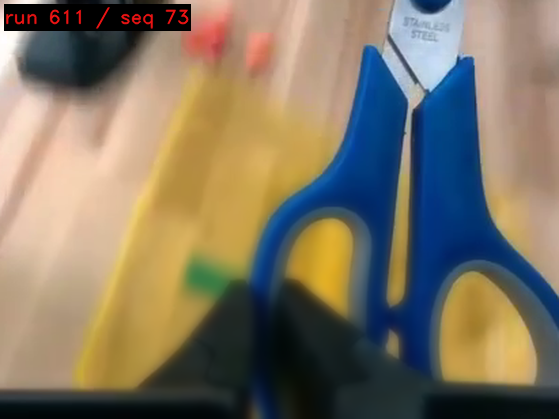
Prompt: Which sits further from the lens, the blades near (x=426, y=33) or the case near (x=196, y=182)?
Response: the case

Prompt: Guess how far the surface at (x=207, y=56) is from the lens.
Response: 39 cm

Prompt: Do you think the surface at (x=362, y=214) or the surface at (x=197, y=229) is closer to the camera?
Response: the surface at (x=362, y=214)

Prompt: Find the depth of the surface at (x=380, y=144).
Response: 11 cm

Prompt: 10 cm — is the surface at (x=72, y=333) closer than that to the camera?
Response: nope

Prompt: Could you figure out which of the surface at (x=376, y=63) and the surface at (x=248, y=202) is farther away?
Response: the surface at (x=248, y=202)

